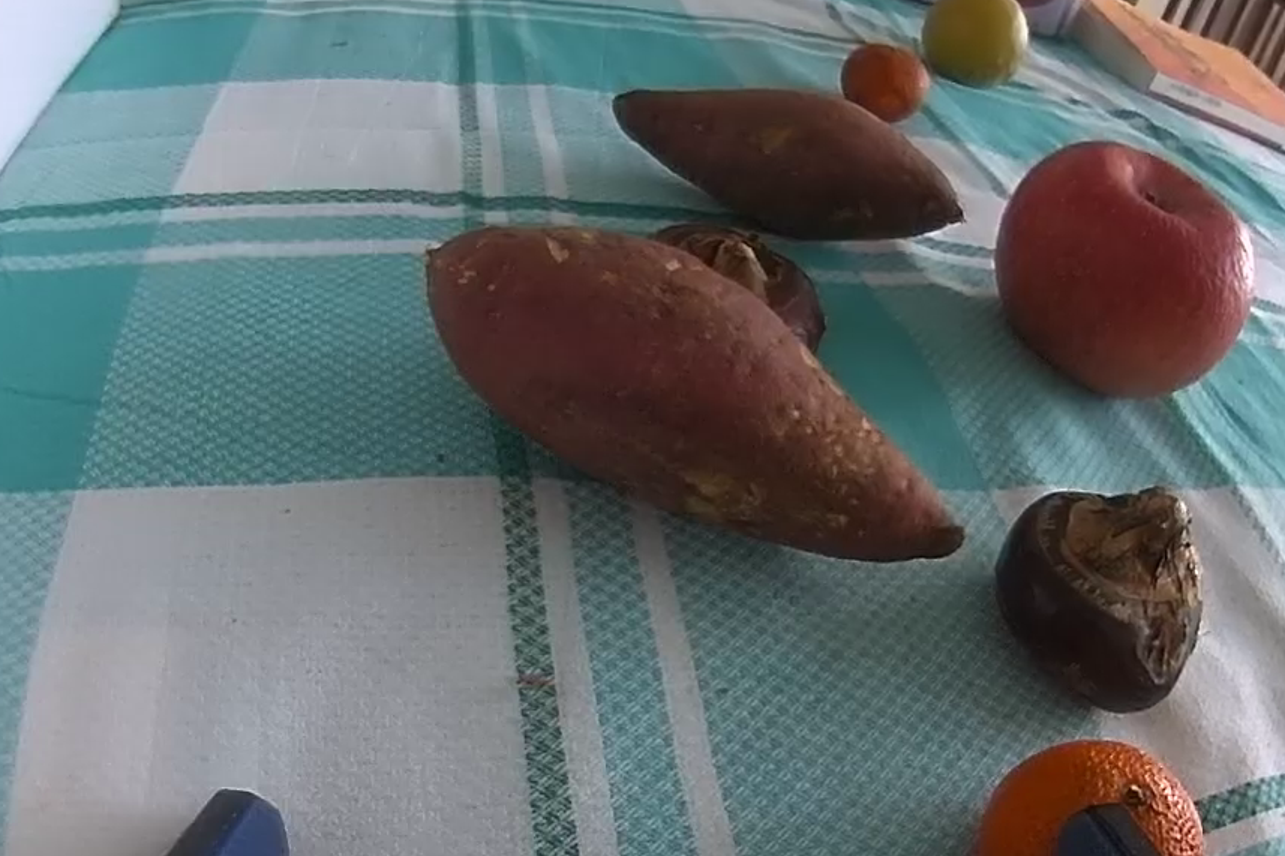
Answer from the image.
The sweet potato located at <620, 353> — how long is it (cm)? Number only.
9.8
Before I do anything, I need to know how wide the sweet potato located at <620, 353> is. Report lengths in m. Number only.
0.037
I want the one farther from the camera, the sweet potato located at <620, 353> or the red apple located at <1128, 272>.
red apple
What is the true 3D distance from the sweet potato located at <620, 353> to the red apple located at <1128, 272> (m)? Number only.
0.125
